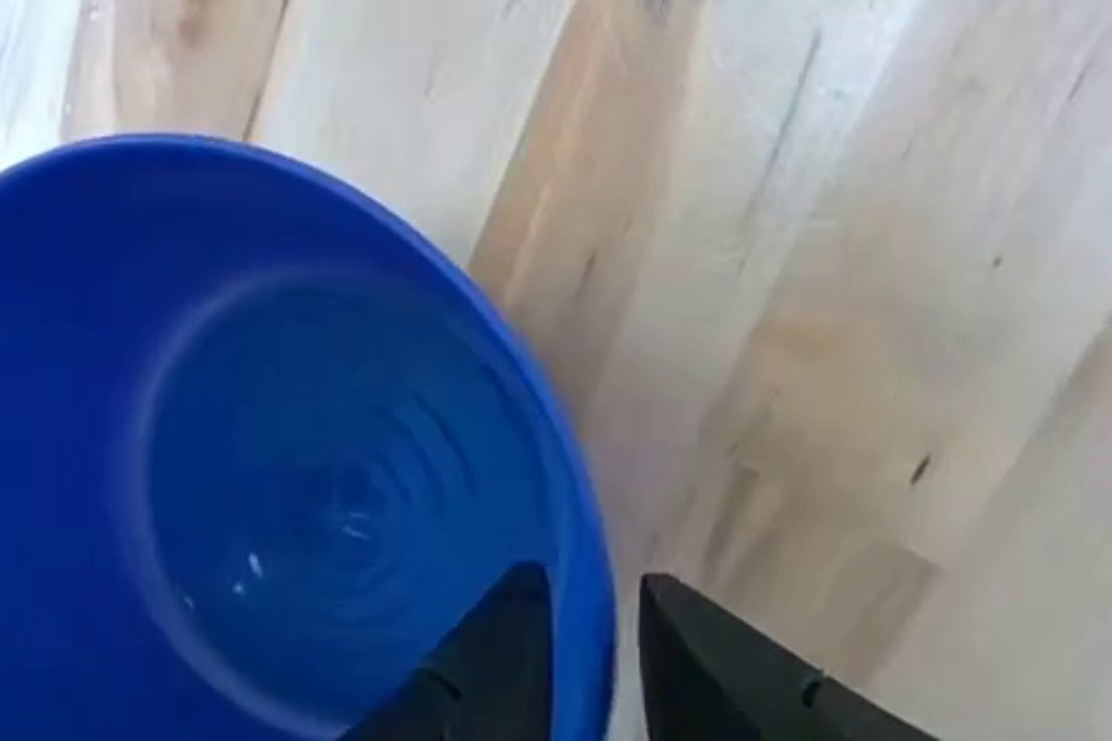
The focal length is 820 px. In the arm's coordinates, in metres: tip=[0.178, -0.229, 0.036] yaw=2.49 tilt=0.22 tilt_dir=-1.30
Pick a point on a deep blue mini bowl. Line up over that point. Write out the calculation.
Deep blue mini bowl: at (211, 459)
Where the gripper would land: (617, 536)
Error right in the picture ≈ -0.071 m
Error up in the picture ≈ 0.012 m
Picture right, in the arm's axes = (cos(yaw), sin(yaw)) = (cos(2.49), sin(2.49)) = (-0.795, 0.606)
Picture up, in the arm's axes = (-sin(yaw), cos(yaw)) = (-0.606, -0.795)
Move = error right × picture right + error up × picture up = -0.071 × (-0.795, 0.606) + 0.012 × (-0.606, -0.795) = (0.049, -0.053) m
New position = tip + move = (0.178, -0.229) + (0.049, -0.053) = (0.227, -0.282) m
Distance to move = √(0.049² + (-0.053)²) = 0.072 m
Lined up before the move (within 0.02 m)? 0.072 ≥ 0.02, so no
